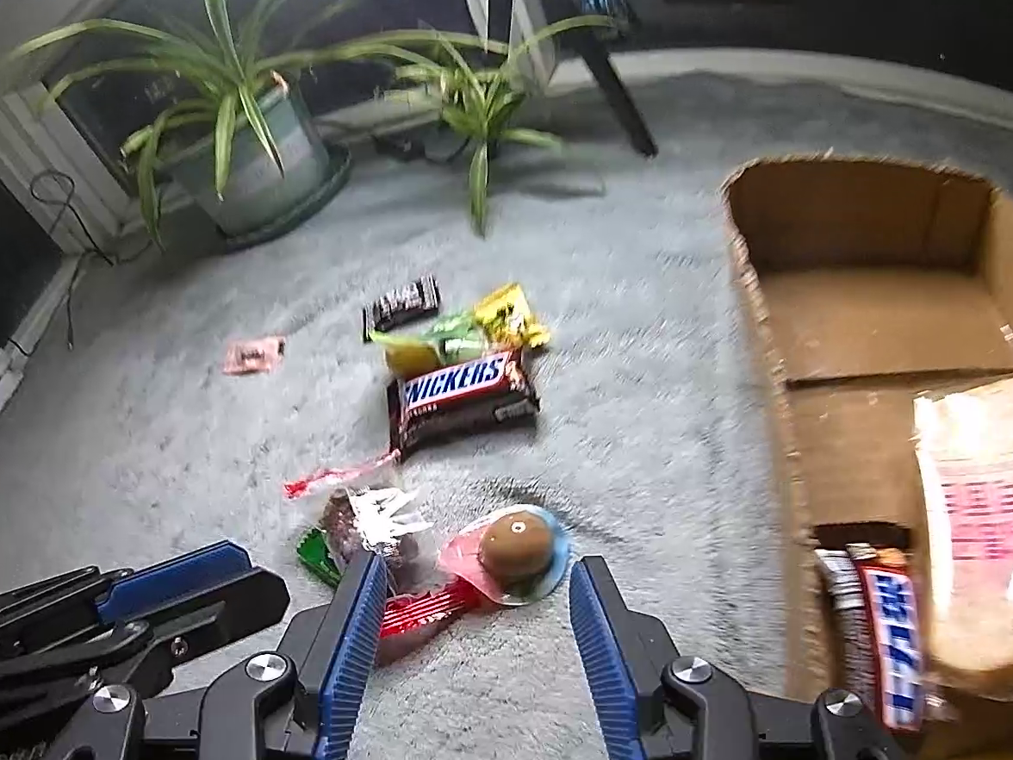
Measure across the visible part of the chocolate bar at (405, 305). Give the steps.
True span ~ 5.0 cm
Endpoints: (363, 323), (439, 291)
Span in pixels = sqrt((439 - 363)**2 + (323 - 291)**2) = 82 px
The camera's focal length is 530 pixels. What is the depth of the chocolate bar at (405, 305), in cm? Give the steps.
Depth = focal length * true span / span in pixels = 530 * 5.0 / 82 = 32.3 cm
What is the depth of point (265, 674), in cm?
7.2
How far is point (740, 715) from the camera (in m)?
0.06
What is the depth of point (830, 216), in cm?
20.2
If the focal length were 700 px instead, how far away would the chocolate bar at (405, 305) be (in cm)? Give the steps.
Depth = focal length * true span / span in pixels = 700 * 5.0 / 82 = 42.7 cm
